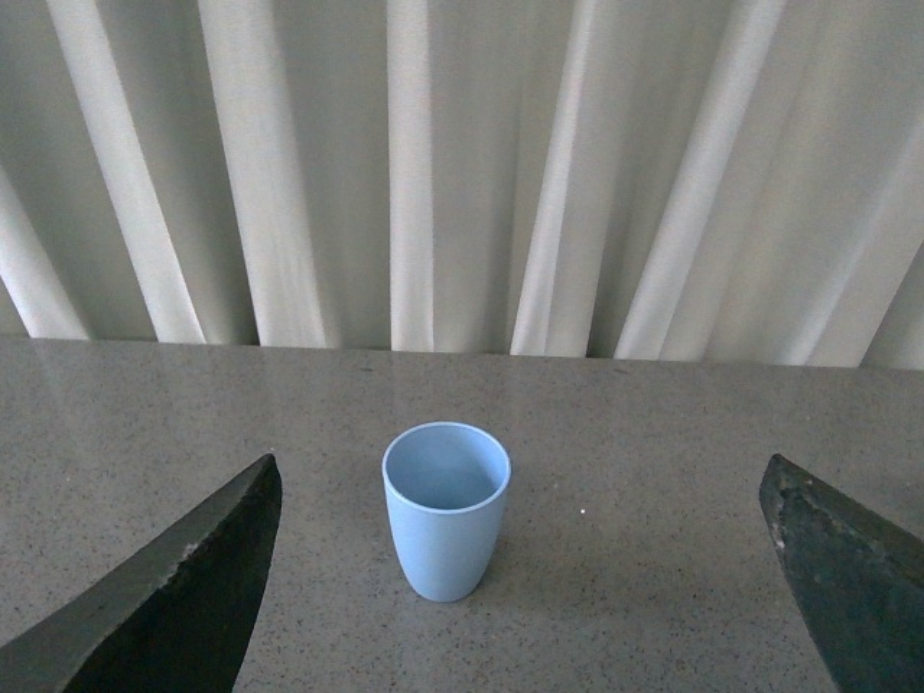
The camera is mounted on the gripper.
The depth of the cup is 404 mm.
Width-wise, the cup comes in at 68 mm.
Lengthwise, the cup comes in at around 119 mm.
